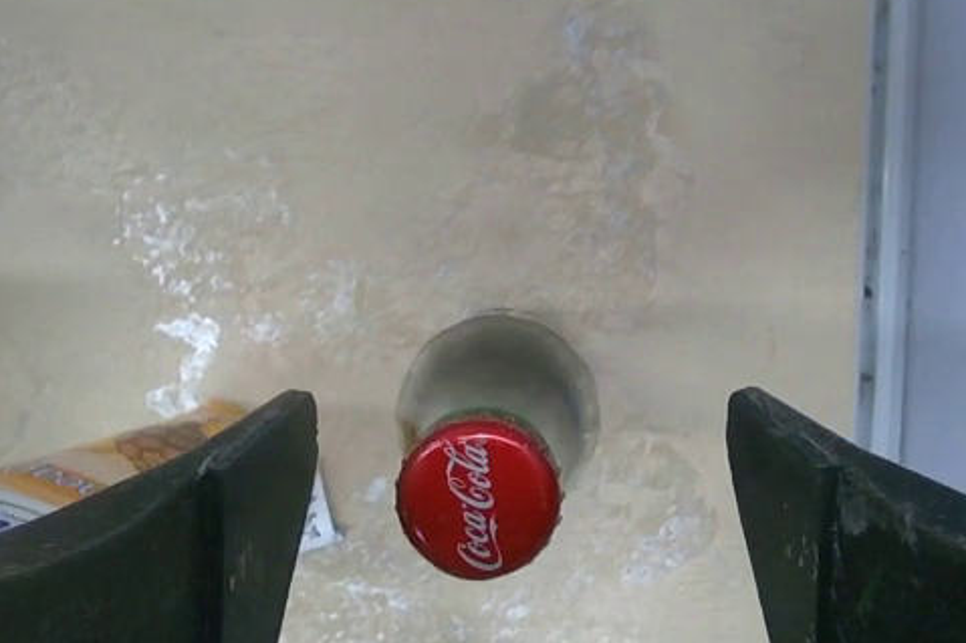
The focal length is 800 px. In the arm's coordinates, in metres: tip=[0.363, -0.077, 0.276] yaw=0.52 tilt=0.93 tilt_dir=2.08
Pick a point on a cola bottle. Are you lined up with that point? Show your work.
Cola bottle: at (478, 498)
Where the gripper would land if lowered vertically: (521, 403)
Offset right in the image ~ -0.007 m
Offset up in the image ~ -0.014 m
Image right, in the arm's axes = (cos(yaw), sin(yaw)) = (cos(0.52), sin(0.52)) = (0.868, 0.497)
Image up, in the arm's axes = (-sin(yaw), cos(yaw)) = (-0.497, 0.868)
Move = offset right * image right + offset up * image up = -0.007 * (0.868, 0.497) + (-0.014) * (-0.497, 0.868) = (0.001, -0.016) m
Goal = tip + move = (0.363, -0.077) + (0.001, -0.016) = (0.364, -0.093) m
Distance to move = sqrt(0.001**2 + (-0.016)**2) = 0.016 m
Lined up (within 0.02 m)? 0.016 < 0.02, so yes
